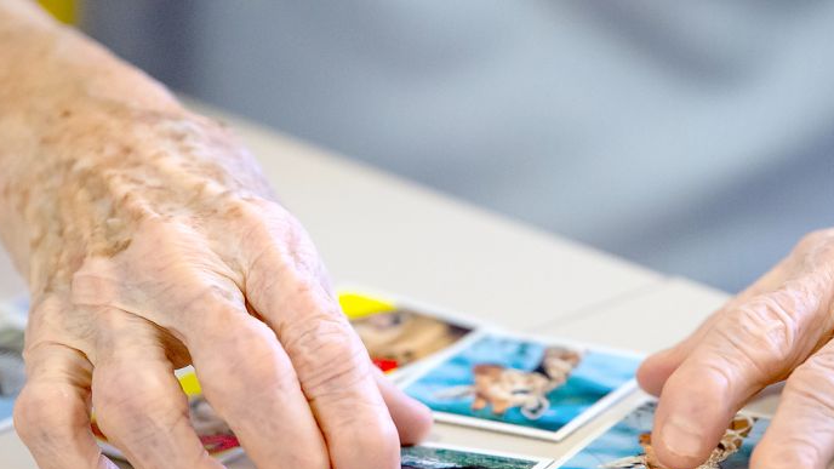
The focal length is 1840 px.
Q1. The card with giraffe at <524, 384> to the spot at <801, 436>, how far?
A1. 10.4 centimetres.

Q2. Is the card with giraffe at <524, 384> more remote from the camera than the spot at <738, 115>?
A2. No.

Q3. Not the pixel distance, the real one: how far is the spot at <738, 115> from the spot at <820, 24>?
A3. 3.8 centimetres.

Q4. Which is farther from the spot the photo was taken from, the spot at <801, 436> or the spot at <820, 24>?
A4. The spot at <820, 24>.

